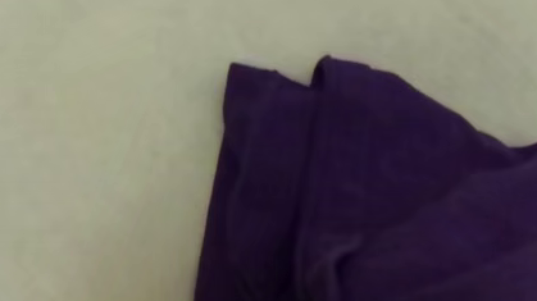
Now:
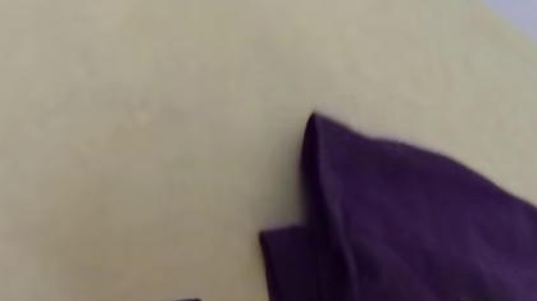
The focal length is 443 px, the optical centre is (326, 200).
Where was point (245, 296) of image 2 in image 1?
[193, 175]
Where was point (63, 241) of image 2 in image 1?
[16, 60]
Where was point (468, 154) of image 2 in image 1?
out of view
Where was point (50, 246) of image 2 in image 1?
[2, 63]
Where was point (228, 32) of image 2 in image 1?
out of view
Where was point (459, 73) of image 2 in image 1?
out of view
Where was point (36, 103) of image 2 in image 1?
out of view
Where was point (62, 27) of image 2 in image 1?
out of view
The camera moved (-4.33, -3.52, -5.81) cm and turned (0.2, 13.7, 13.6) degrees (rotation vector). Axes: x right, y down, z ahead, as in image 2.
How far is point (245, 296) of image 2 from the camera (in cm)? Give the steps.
In image 1: (193, 175)
Lens distortion: small
Corrected for the turn = (193, 175) rotated by (-0.2, -13.7, -13.6) degrees = (65, 223)
Shift in x = 65 − 245 = -180 px
Pixels from centre = 65 − 326 = -261 px
Depth = (focal length × move right − pixels from centre × move ahead) / shift = (443 × (-4.33) − (-261) × (-5.81)) / (-180) = (-1918.19 − 1516.41) / (-180) = -3434.6 / (-180) = 19.1 cm
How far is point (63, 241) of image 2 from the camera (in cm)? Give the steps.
In image 1: (16, 60)
Lens distortion: too large to triangulate
Depth ≈ 15.2 cm
